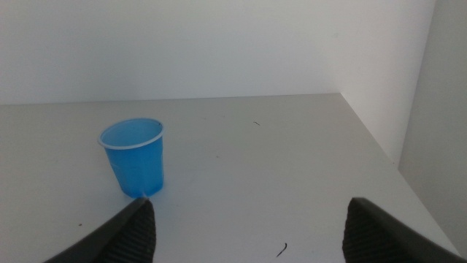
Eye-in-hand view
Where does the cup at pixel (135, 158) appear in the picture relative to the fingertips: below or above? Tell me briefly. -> The cup at pixel (135, 158) appears above the fingertips in the picture.
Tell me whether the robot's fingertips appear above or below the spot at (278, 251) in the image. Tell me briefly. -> In the image, the robot's fingertips are above the spot at (278, 251).
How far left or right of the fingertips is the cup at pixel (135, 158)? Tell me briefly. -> 11.0 centimeters left.
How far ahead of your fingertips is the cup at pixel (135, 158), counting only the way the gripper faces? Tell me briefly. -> 21.7 centimeters in the pointing direction.
